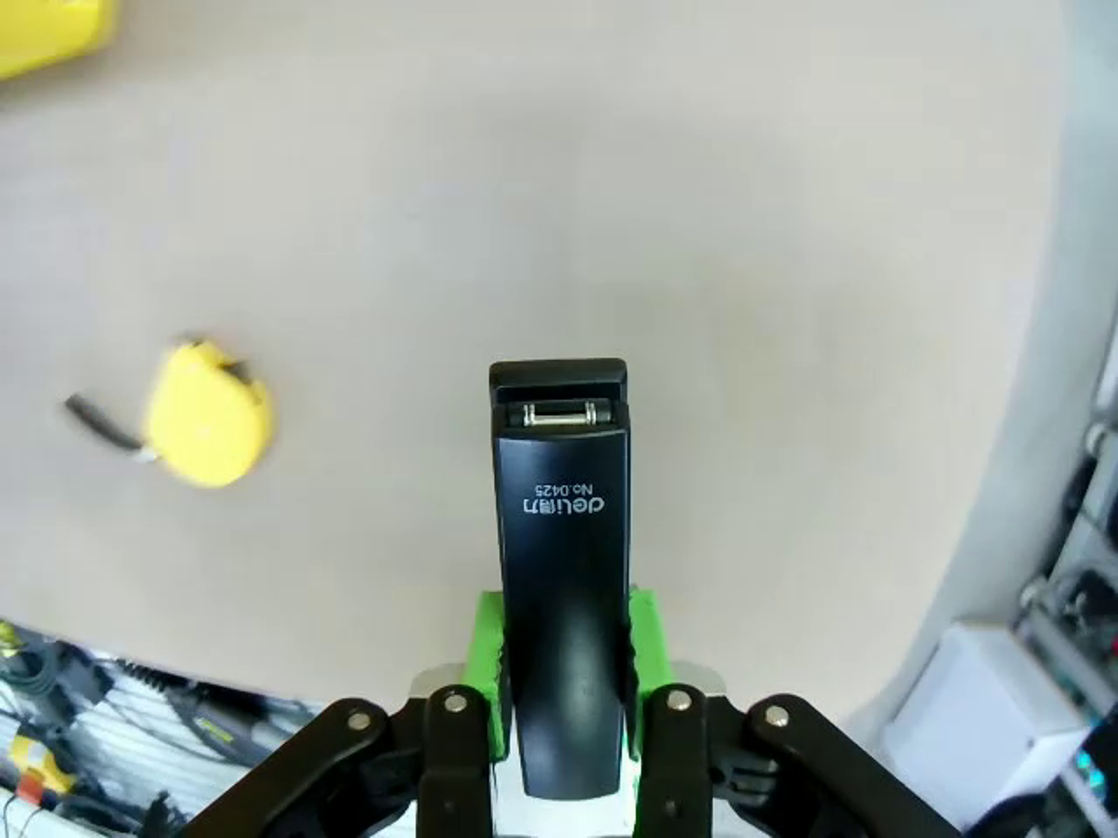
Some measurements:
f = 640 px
Looking at the stapler, how wide is it? Tell me briefly.
=> About 2.4 centimeters across.
The stapler vs the tape measure, which is nearer the lens? Tell me briefly.
=> The stapler, by the look of it.
